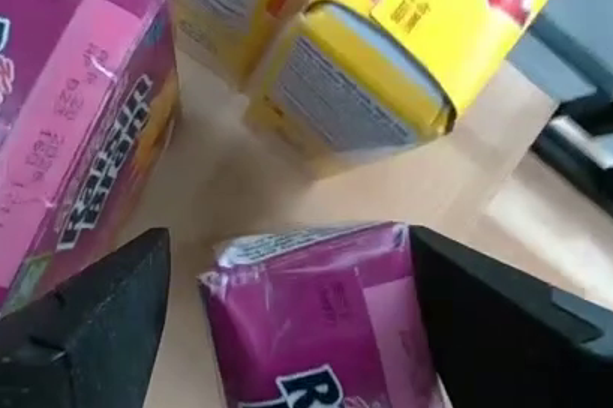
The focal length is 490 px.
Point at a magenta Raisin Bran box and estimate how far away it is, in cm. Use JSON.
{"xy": [307, 290], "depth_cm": 8.5}
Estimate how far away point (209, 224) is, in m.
0.209
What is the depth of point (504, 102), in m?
0.230
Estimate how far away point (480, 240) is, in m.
0.373
